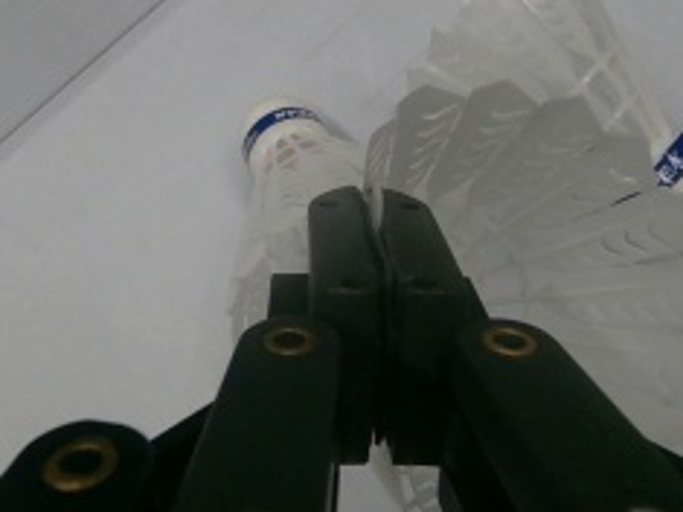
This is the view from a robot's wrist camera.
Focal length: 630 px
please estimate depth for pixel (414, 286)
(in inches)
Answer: Around 3.2 inches.
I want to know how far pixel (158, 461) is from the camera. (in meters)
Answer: Around 0.061 meters.
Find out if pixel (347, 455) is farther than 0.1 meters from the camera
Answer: Nope.
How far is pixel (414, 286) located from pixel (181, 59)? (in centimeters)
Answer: Around 17.7 centimeters.
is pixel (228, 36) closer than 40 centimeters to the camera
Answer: Yep.
